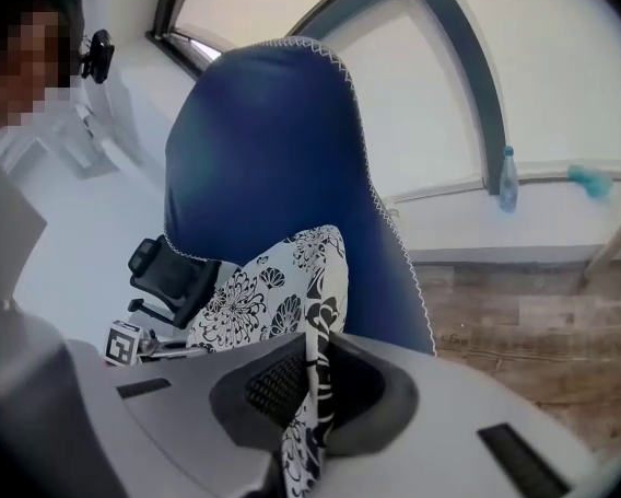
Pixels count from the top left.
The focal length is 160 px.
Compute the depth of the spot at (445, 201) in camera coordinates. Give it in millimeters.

546 mm

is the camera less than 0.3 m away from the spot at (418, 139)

no

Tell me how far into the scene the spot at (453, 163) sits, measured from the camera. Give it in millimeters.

485 mm

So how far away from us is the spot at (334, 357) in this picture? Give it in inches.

3.5 in

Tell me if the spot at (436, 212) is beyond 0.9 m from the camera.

no

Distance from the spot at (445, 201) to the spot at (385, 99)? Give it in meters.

0.467 m

